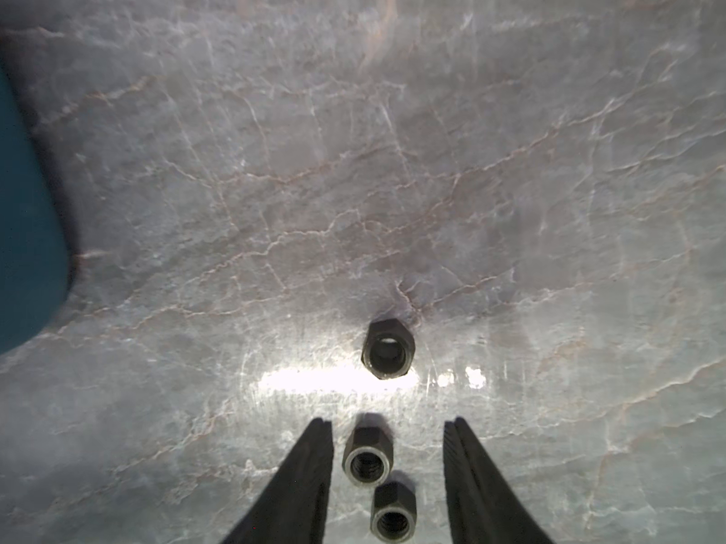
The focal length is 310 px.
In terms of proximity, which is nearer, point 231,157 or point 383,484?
point 231,157

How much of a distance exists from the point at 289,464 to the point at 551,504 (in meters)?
0.145

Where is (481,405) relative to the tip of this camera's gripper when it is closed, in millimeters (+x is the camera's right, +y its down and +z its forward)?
(47, 8, 41)

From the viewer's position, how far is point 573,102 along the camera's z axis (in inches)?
4.30

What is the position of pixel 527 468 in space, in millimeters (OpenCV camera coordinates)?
(79, 88, 142)

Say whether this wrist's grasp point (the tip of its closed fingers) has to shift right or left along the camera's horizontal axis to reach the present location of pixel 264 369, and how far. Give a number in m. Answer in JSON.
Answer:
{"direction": "left", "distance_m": 0.051}

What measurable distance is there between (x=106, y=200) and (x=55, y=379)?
0.085m

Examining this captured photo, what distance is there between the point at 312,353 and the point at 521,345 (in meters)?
0.092

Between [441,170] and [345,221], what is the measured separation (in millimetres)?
43

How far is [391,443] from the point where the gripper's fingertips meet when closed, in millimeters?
56

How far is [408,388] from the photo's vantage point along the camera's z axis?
0.139 m

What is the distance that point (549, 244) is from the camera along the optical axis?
12.1cm

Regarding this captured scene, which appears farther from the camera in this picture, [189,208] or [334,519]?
[334,519]

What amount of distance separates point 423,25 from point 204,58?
82mm

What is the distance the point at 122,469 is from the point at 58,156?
13.7 cm

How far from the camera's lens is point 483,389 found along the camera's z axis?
0.136 meters

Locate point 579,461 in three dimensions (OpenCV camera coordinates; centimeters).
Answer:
(10.3, 8.4, 14.0)

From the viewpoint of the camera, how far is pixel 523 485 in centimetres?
14.4

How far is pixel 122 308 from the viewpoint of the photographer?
0.464ft

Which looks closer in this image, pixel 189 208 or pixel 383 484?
pixel 189 208

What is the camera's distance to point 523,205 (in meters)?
0.118

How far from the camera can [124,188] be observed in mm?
130

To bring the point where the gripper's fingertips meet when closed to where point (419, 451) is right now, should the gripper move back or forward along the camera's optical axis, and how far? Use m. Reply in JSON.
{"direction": "forward", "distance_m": 0.049}

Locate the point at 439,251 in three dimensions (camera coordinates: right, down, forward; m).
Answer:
(0.032, -0.008, 0.125)

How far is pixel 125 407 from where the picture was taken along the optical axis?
0.499ft
